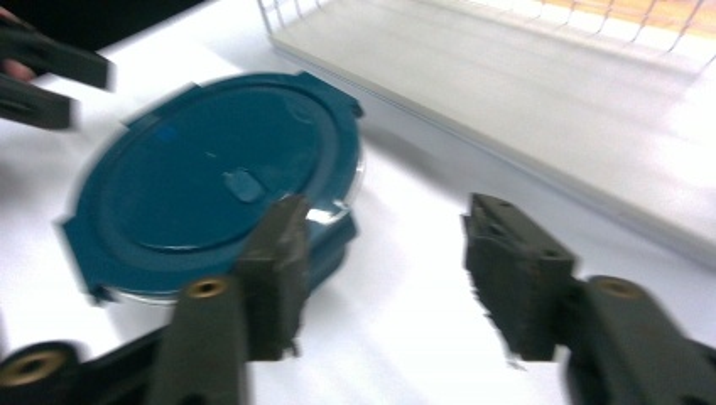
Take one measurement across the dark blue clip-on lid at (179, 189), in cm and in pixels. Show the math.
Real span ~ 13.5 cm
Opposite edges: (80, 197), (355, 175)
Span in pixels = sqrt((355 - 80)**2 + (197 - 175)**2) = 276 px
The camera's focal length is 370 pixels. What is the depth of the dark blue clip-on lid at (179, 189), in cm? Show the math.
Distance from the camera = focal length * real span / span in pixels = 370 * 13.5 / 276 = 18.1 cm
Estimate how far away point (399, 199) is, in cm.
24.2
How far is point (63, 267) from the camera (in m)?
0.243
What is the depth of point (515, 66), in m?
0.287
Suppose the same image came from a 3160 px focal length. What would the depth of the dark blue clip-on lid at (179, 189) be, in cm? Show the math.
Distance from the camera = focal length * real span / span in pixels = 3160 * 13.5 / 276 = 154.6 cm
